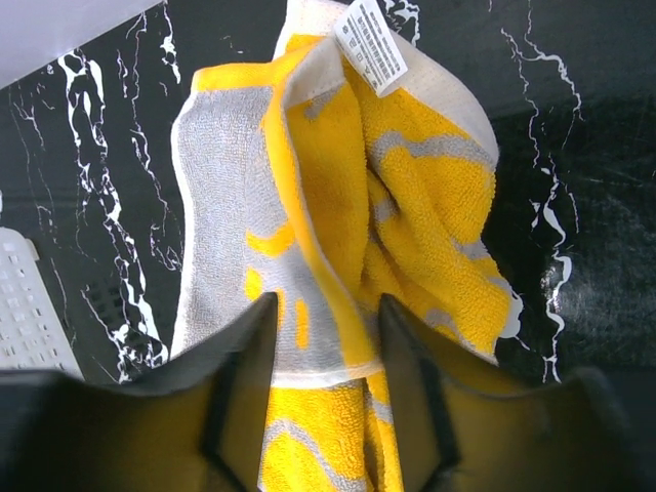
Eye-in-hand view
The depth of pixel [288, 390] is 6.9 inches.
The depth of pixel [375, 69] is 5.6 inches.
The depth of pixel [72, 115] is 10.5 inches.
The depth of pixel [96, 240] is 10.8 inches.
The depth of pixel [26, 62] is 10.4 inches.
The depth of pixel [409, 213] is 5.7 inches.
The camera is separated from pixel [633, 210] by 5.7 inches.
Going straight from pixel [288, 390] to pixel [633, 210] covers 6.0 inches.
